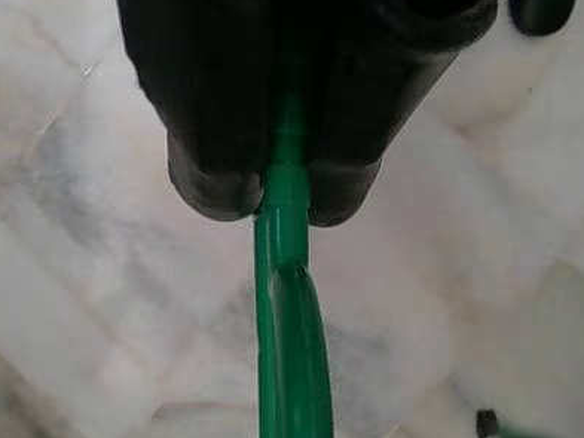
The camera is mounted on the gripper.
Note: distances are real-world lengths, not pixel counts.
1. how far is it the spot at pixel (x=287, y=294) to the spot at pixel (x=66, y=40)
approximately 63.7 centimeters
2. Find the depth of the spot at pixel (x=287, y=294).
approximately 7.0 centimeters
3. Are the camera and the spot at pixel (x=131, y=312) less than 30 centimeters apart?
no
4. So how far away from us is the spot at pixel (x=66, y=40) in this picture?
approximately 62.6 centimeters
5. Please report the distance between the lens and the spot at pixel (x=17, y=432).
approximately 69.1 centimeters
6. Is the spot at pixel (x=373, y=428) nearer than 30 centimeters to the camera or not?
no
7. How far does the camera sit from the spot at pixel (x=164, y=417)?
approximately 70.0 centimeters
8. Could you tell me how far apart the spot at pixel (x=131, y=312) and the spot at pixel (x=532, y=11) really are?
approximately 54.3 centimeters
